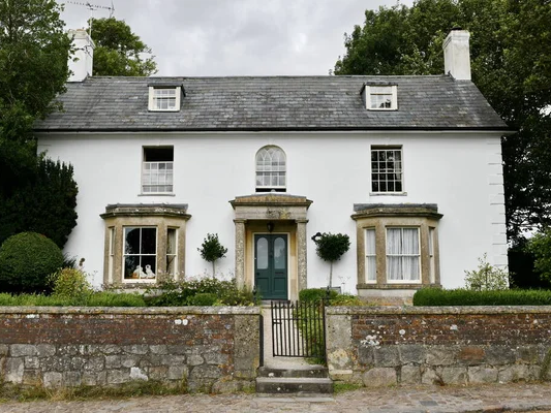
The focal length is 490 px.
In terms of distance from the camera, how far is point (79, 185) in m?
17.4

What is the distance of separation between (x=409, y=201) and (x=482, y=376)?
31.9 ft

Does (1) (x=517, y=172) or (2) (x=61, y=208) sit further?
(1) (x=517, y=172)

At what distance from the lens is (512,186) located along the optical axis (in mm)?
23092

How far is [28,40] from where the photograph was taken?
1592cm

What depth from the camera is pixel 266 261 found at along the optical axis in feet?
58.3

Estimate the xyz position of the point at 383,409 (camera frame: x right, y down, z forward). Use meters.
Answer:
(1.57, 2.97, 7.21)

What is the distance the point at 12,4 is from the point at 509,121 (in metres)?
21.1

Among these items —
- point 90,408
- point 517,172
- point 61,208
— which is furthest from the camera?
point 517,172

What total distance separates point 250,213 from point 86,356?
9075mm

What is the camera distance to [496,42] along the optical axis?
2522 cm

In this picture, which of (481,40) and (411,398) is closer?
(411,398)

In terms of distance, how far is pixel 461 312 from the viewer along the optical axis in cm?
839

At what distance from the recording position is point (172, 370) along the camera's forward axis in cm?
806

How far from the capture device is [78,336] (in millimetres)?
8125

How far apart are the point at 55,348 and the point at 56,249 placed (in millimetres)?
8328

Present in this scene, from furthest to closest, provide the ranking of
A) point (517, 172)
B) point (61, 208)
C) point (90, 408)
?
point (517, 172), point (61, 208), point (90, 408)

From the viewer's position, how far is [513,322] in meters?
8.42

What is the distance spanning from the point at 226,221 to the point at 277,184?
2.27 m

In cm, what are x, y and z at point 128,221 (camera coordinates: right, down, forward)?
(-499, 51, 1666)

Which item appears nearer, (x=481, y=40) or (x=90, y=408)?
(x=90, y=408)

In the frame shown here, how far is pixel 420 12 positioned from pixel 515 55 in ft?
38.7

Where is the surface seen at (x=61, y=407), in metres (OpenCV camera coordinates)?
(-3.29, 3.09, 7.52)
